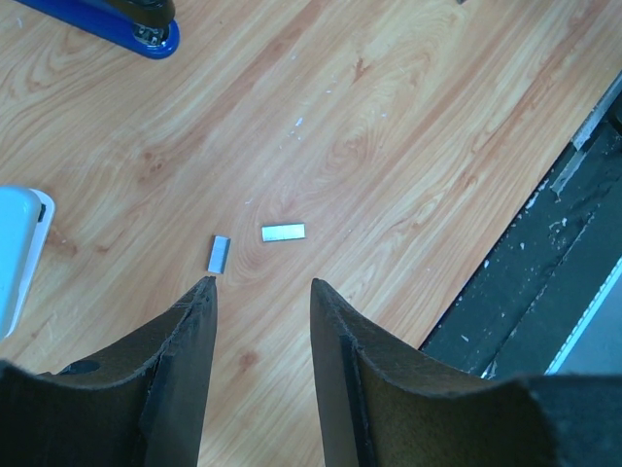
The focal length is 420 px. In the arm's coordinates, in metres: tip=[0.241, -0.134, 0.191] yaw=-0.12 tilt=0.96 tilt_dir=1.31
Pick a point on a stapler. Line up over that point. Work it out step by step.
Stapler: at (133, 23)
Where the gripper would land: (216, 271)
Error right in the picture ~ -0.066 m
Error up in the picture ~ 0.177 m
Picture right, in the arm's axes = (cos(yaw), sin(yaw)) = (cos(-0.12), sin(-0.12)) = (0.993, -0.120)
Picture up, in the arm's axes = (-sin(yaw), cos(yaw)) = (0.120, 0.993)
Move = error right * picture right + error up * picture up = -0.066 * (0.993, -0.120) + 0.177 * (0.120, 0.993) = (-0.044, 0.184) m
Target = tip + move = (0.241, -0.134) + (-0.044, 0.184) = (0.197, 0.050) m
Distance to move = sqrt((-0.044)**2 + 0.184**2) = 0.189 m
Already lined up (within 0.02 m)? 0.189 >= 0.02, so no
